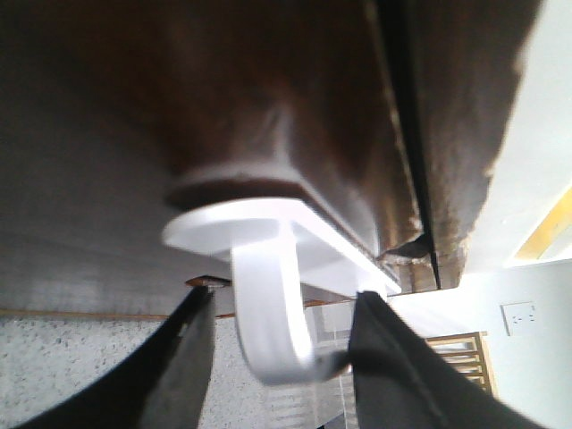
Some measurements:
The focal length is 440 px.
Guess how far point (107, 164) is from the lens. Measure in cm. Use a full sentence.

Measured from the camera, point (107, 164) is 7.0 cm away.

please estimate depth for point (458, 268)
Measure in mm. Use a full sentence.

Point (458, 268) sits 231 mm from the camera.

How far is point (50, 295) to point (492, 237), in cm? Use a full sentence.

The straight-line distance between point (50, 295) and point (492, 237) is 18.2 cm.

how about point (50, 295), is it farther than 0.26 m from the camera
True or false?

False.

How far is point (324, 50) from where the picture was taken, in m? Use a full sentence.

From the viewpoint of this photo, point (324, 50) is 0.052 m away.

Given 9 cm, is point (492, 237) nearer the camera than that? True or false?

False.

